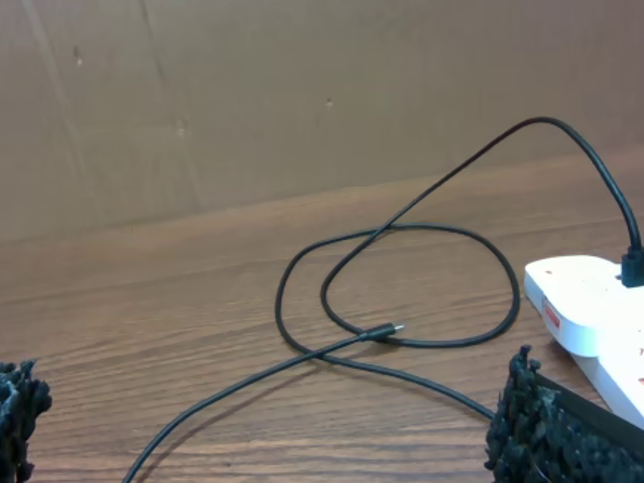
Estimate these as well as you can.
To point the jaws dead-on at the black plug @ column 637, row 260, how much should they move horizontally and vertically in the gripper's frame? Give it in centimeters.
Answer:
It's 20.9 cm right and 6.6 cm down in the gripper's frame.
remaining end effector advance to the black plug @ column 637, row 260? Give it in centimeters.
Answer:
Looks like 16.6 cm.
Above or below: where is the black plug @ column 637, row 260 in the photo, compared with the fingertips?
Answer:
The black plug @ column 637, row 260 appears above the fingertips in the photo.
